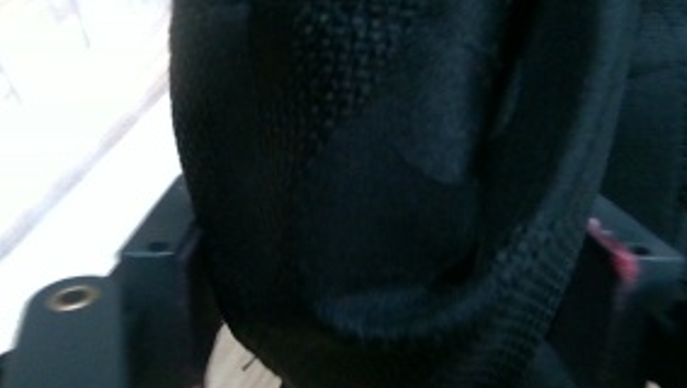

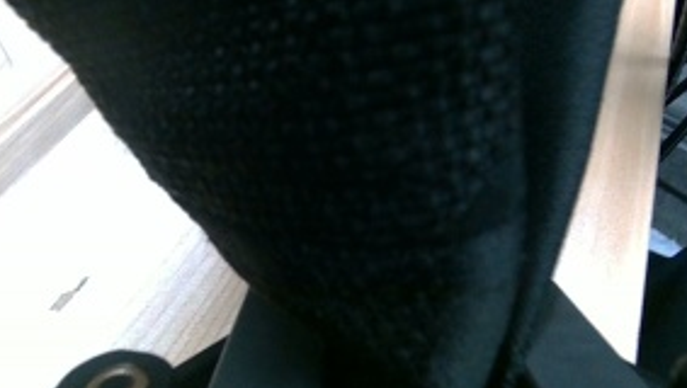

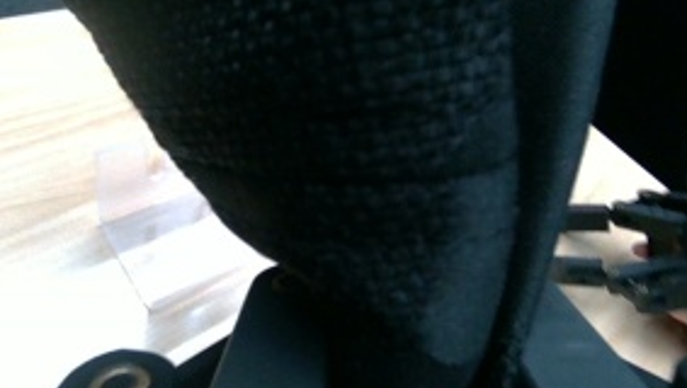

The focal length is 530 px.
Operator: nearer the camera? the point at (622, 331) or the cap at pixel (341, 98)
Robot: the cap at pixel (341, 98)
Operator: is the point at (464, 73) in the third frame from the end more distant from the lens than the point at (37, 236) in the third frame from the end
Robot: nope
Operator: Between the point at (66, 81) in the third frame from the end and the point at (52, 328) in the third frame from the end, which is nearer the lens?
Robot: the point at (52, 328) in the third frame from the end
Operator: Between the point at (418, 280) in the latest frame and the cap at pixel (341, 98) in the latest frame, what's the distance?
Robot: approximately 2cm
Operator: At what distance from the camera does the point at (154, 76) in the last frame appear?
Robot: approximately 6cm
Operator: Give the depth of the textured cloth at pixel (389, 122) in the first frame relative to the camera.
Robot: approximately 8cm
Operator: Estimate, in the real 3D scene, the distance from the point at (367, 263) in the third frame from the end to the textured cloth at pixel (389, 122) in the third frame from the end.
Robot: approximately 2cm
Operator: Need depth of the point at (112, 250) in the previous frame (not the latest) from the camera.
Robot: approximately 24cm
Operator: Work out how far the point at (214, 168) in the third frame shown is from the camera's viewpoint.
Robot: approximately 6cm
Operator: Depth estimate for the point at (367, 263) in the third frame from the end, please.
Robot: approximately 7cm
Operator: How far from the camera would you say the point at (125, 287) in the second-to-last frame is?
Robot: approximately 23cm
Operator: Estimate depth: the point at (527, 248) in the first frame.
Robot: approximately 7cm
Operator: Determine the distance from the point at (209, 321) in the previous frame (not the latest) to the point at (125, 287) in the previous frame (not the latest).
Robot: approximately 4cm
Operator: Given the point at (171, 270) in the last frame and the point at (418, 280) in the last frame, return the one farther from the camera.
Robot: the point at (171, 270) in the last frame
